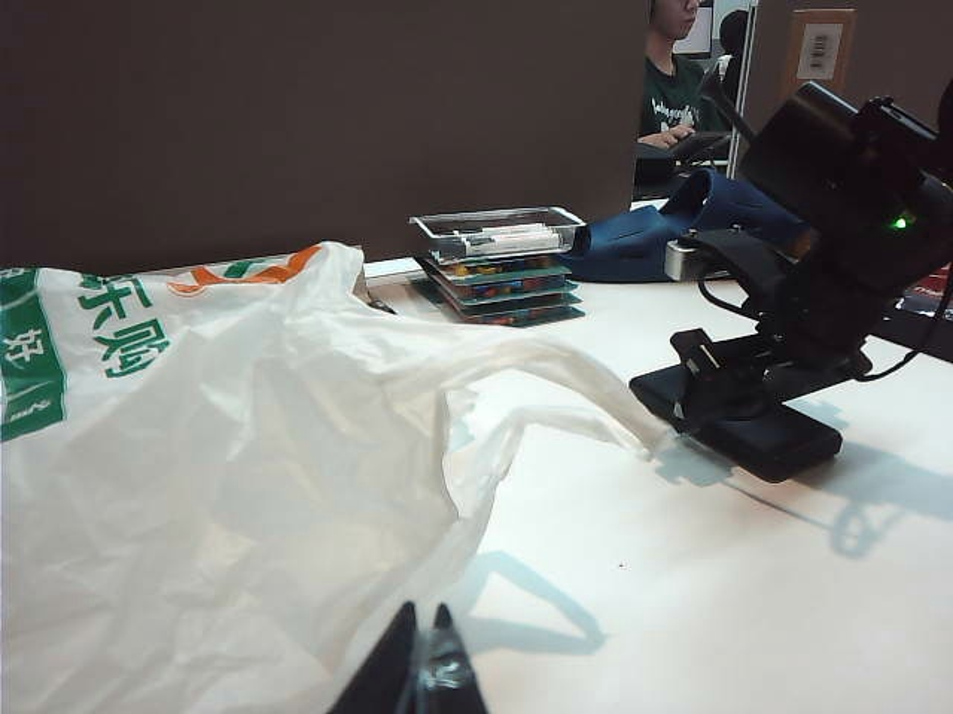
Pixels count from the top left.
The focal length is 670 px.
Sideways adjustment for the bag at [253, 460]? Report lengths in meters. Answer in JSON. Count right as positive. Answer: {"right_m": -0.081}
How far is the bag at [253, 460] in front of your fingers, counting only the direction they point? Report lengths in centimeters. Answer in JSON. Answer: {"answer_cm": 14.0}
